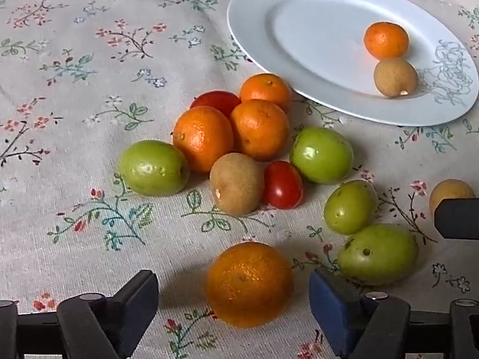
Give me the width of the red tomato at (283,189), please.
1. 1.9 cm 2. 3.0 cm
1. 1.9 cm
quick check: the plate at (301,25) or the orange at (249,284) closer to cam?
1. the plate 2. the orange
2. the orange
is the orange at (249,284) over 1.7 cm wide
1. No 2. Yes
2. Yes
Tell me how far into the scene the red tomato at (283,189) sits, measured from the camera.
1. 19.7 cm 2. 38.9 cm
1. 19.7 cm
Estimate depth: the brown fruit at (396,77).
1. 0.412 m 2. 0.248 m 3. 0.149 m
2. 0.248 m
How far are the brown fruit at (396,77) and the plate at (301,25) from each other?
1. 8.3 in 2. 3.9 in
2. 3.9 in
